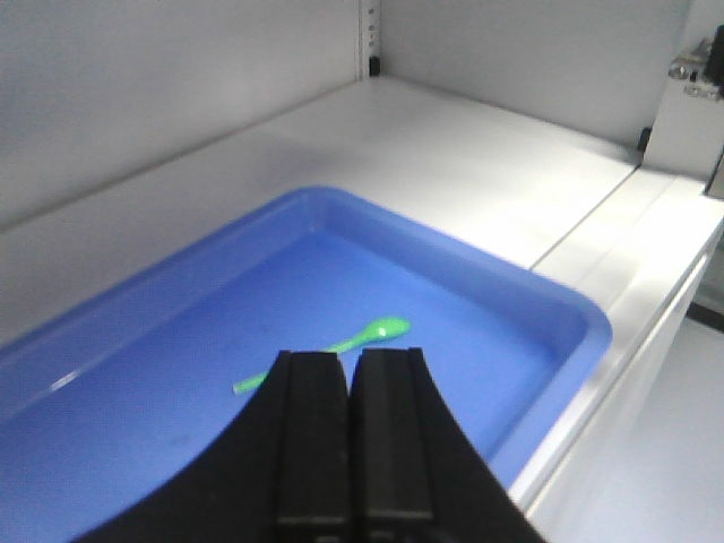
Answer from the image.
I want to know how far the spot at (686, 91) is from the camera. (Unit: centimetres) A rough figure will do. Maybe 48 cm.
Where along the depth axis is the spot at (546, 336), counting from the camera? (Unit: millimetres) Depth: 348 mm.
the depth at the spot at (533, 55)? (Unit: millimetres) Around 600 mm.
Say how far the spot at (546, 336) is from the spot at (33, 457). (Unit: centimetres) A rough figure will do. It comes to 30 cm.
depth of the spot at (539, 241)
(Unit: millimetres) Close to 444 mm.
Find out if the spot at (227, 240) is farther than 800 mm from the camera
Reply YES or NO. NO
